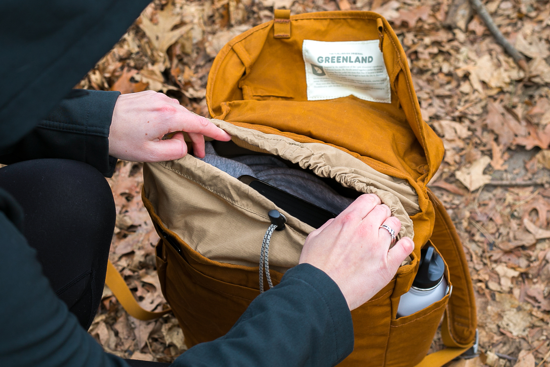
**Question:** How long does the black bottle lid at 429,269 measure from end to end? A rough figure will do.
**Answer:** 6 cm

**Question:** What is the Euclidean distance between the white water bottle at 424,284 and the drawstring cord at 265,246?
1) 6 cm
2) 12 cm
3) 26 cm
**Answer:** 3

